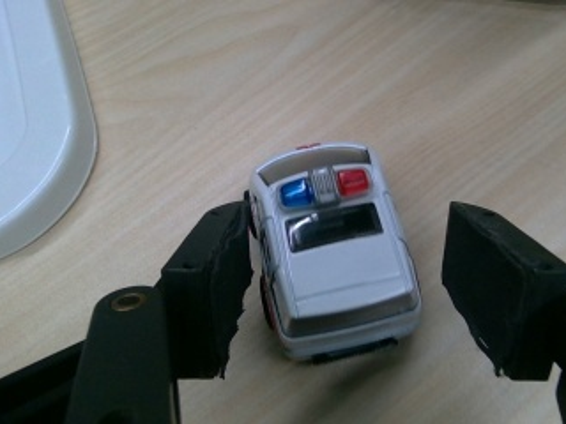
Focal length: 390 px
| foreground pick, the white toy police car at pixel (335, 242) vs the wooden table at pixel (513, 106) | The white toy police car. |
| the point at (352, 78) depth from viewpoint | 152mm. |
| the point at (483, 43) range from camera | 151mm. |
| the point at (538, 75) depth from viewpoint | 142mm. |
